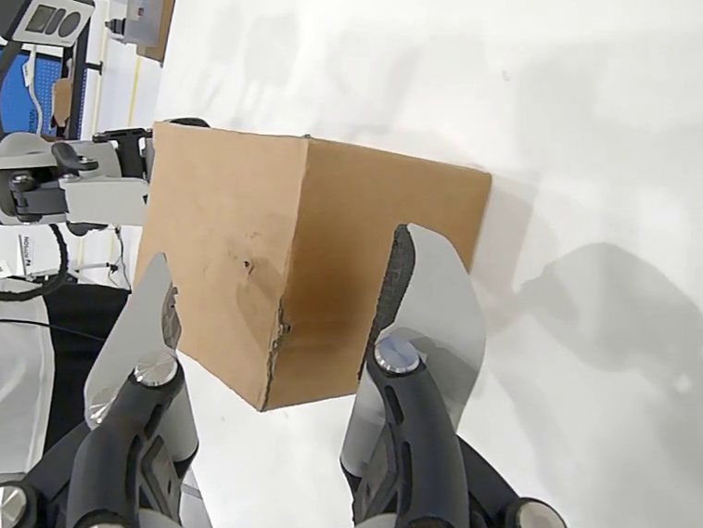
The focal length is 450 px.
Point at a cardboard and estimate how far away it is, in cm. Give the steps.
Pixel: (275, 235)
Edges: (290, 405), (324, 141)
Apparent size = sqrt((324 - 290)^2 + (405 - 141)^2) = 266 px
Real size ≈ 8.2 cm
Depth = focal length * real size / apparent size = 450 * 8.2 / 266 = 13.9 cm
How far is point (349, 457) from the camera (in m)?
0.087
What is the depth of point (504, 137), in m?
0.153
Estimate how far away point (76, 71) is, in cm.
116.2
